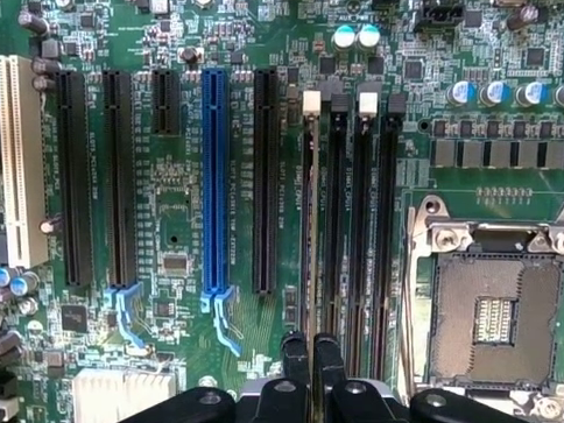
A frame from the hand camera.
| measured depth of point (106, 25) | 186 mm |
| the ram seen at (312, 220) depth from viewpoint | 188 mm |
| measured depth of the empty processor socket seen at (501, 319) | 191 mm |
